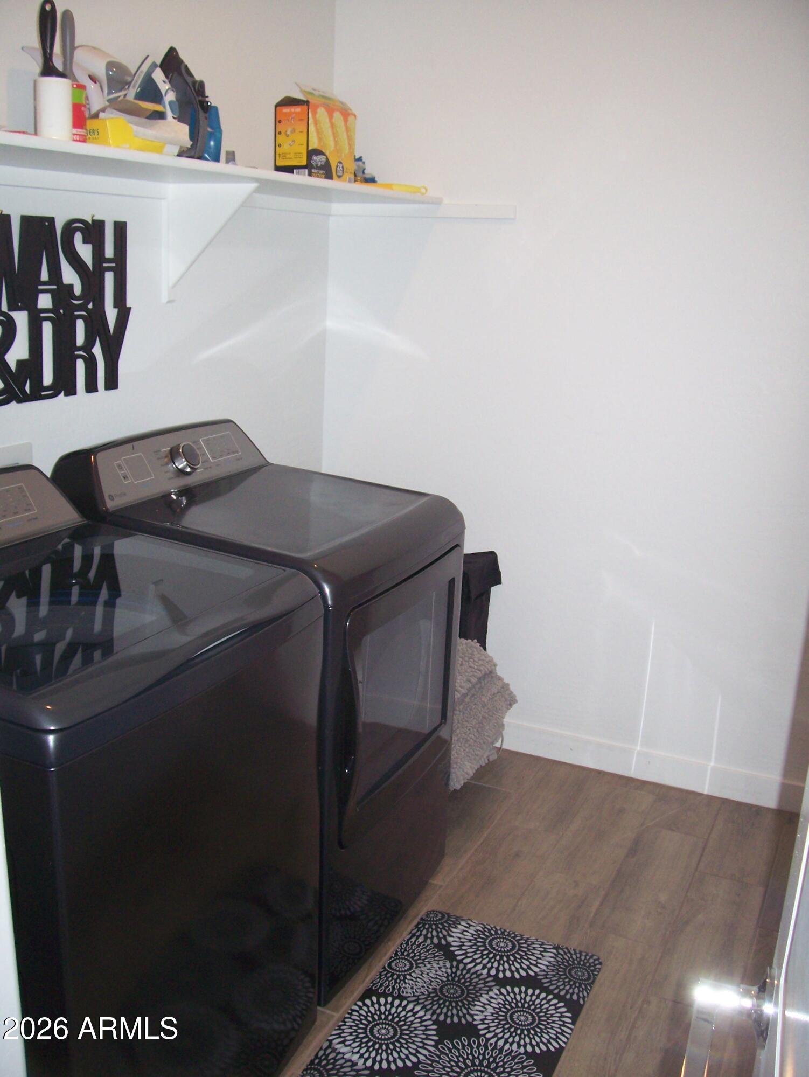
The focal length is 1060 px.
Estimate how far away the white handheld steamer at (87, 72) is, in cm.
223.9
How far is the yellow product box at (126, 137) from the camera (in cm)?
194.6
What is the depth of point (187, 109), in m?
2.20
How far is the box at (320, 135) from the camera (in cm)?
256.0
